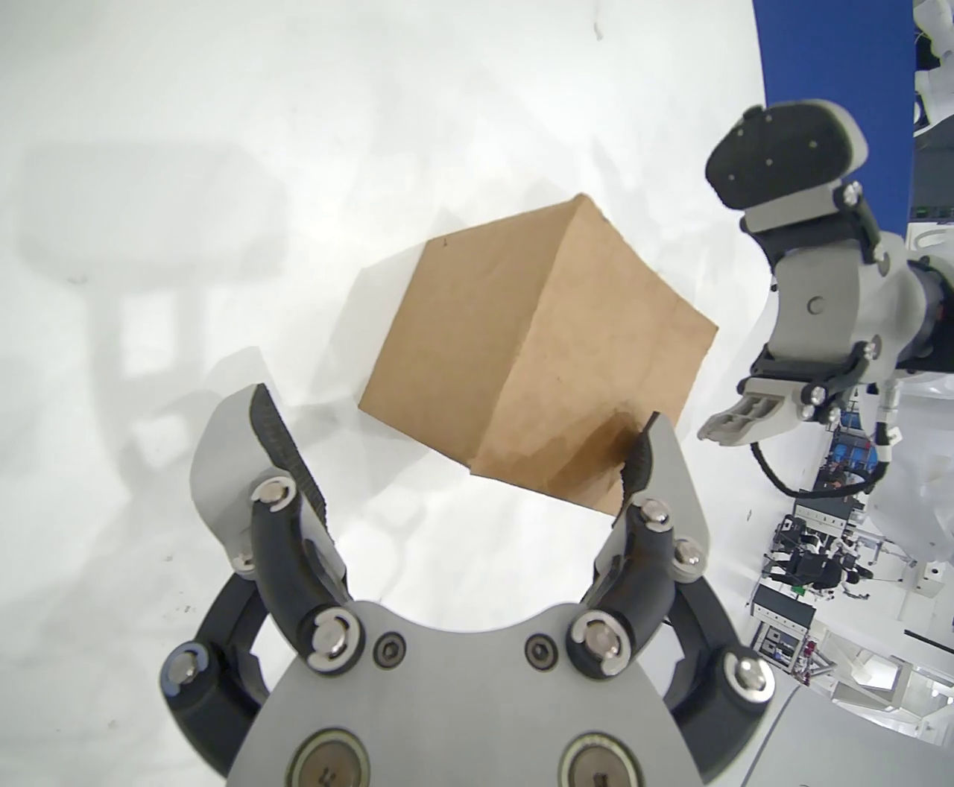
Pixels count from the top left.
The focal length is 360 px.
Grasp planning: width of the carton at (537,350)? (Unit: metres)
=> Roughly 0.077 metres.
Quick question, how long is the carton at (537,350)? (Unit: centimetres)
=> 11.9 centimetres, roughly.
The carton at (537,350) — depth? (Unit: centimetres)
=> Approximately 9.4 centimetres.
